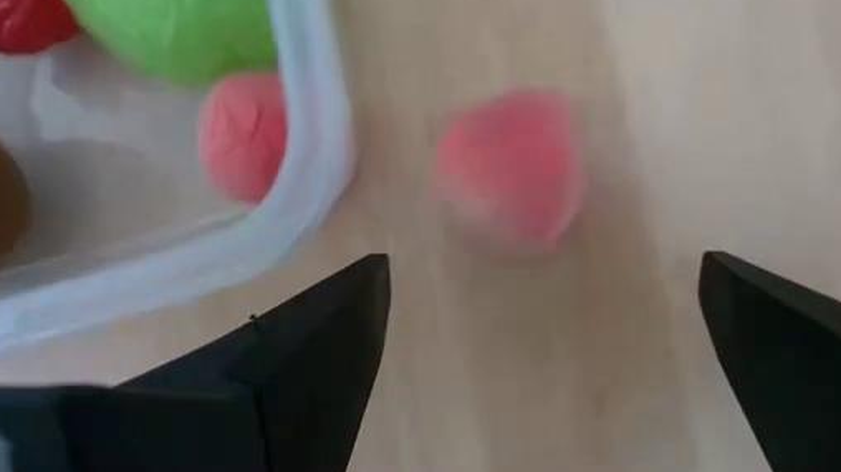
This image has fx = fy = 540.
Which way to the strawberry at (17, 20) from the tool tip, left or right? Left, as far as I can tell.
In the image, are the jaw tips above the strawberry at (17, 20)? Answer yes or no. No.
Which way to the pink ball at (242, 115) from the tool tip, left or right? Left, as far as I can tell.
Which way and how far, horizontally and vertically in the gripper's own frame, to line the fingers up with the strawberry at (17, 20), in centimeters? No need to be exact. Shift 12 cm left and 5 cm up.
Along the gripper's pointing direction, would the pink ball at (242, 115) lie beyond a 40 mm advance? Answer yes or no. No
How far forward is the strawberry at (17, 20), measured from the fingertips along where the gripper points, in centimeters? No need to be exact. 4 cm or so.
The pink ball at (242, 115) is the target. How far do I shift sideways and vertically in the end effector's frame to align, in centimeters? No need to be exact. The gripper should go 6 cm left and 3 cm up.
